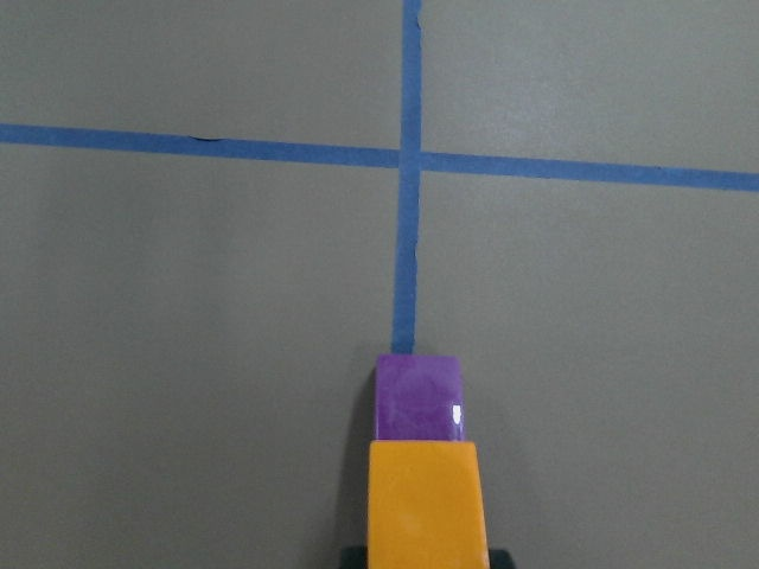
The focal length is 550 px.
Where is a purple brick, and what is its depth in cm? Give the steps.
Pixel: (420, 402)
Endpoints: (376, 396), (462, 398)
Size in pixels = sqrt((462 - 376)**2 + (398 - 396)**2) = 86 px
Physical size ~ 3.2 cm
Depth = focal length * physical size / size in pixels = 550 * 3.2 / 86 = 20.5 cm
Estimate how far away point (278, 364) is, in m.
0.23
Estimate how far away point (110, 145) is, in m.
0.25
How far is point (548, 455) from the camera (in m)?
0.22
